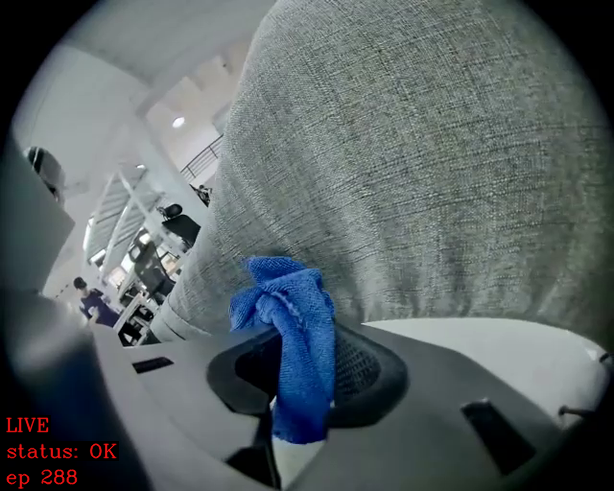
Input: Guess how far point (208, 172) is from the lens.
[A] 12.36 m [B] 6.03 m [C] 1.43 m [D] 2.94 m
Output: B
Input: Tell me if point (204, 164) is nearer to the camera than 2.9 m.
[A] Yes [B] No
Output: B
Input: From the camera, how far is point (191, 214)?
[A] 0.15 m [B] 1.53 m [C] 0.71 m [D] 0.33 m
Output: B
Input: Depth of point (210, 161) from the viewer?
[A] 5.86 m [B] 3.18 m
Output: A
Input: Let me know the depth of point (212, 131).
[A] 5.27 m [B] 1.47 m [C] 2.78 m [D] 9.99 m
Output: A
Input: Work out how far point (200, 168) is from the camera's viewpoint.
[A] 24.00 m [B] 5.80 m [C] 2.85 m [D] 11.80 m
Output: B
